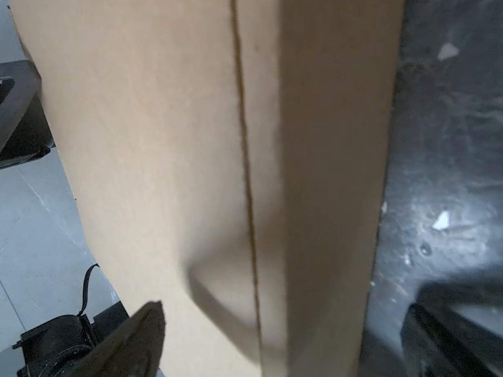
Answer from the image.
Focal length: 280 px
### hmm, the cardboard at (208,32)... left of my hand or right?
left

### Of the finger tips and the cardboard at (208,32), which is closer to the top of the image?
the cardboard at (208,32)

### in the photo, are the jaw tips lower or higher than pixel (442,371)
higher

